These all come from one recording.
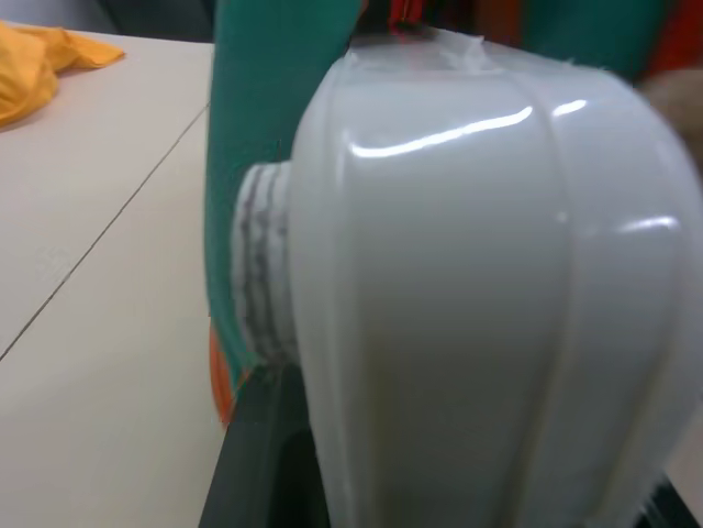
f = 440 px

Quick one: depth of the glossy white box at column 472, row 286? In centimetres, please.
5.0
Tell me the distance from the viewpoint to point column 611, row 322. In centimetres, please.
5.0
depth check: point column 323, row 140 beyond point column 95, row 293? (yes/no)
no
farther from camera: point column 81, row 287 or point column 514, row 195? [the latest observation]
point column 81, row 287
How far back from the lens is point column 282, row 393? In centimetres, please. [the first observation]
5.9
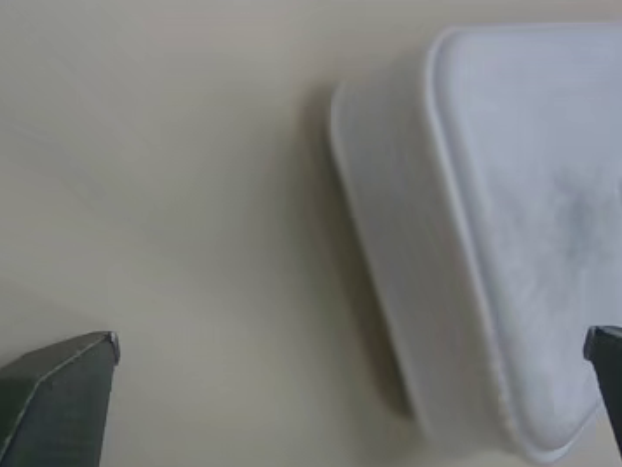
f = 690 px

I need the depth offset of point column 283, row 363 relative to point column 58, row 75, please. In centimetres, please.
2.5
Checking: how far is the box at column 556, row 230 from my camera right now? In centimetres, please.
13.4
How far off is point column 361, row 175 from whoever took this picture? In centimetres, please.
12.6
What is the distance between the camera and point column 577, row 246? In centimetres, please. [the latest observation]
14.0
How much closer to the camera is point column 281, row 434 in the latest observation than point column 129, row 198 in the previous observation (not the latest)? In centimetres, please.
21.2
